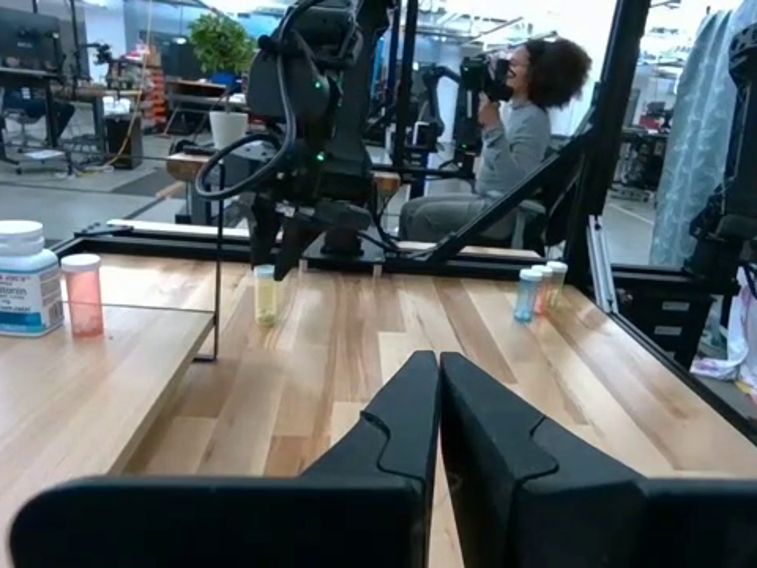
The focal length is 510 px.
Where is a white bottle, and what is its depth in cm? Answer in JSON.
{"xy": [16, 276], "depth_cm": 37.9}
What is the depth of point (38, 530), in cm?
3.4
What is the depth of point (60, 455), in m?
0.29
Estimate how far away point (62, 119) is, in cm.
415.6
